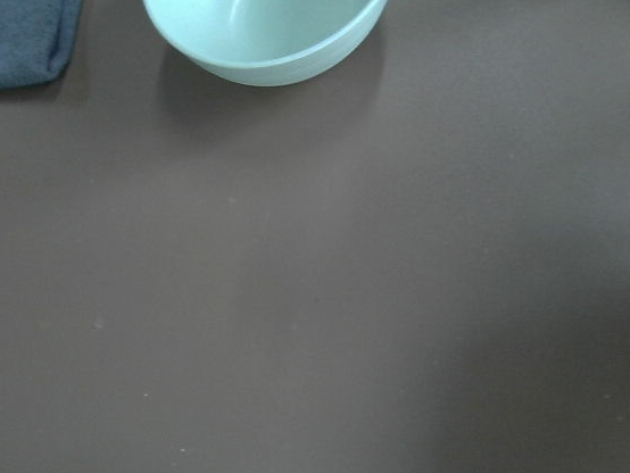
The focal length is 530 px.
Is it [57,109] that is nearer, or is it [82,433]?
[82,433]

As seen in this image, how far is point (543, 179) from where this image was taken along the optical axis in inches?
10.51

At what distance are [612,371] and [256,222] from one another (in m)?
0.19

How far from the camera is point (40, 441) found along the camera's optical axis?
0.28 metres

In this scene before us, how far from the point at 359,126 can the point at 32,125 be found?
210mm

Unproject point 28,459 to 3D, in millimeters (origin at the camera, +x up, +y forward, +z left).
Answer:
(-122, 281, 156)

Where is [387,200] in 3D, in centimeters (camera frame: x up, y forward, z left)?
(1.9, 27.9, -3.8)

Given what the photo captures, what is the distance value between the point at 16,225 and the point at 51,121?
7.0 centimetres

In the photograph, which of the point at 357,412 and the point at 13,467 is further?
the point at 13,467

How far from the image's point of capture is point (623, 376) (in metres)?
0.24

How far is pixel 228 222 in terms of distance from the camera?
0.29 m

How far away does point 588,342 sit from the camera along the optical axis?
0.25 metres

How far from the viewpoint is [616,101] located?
0.882ft

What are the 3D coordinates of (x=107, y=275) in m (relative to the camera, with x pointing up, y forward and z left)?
(-0.022, 0.298, 0.119)

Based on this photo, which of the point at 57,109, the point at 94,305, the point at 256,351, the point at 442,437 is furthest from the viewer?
the point at 57,109

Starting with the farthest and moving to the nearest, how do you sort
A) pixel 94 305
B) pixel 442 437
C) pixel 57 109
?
pixel 57 109, pixel 94 305, pixel 442 437

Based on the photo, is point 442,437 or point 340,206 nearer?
point 442,437

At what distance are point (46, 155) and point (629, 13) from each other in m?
0.34

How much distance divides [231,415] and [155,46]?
0.748 ft

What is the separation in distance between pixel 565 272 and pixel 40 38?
0.34m

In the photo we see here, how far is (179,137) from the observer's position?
12.22 inches

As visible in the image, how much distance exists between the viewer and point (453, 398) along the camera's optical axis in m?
0.25

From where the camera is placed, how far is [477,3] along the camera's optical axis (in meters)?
0.29
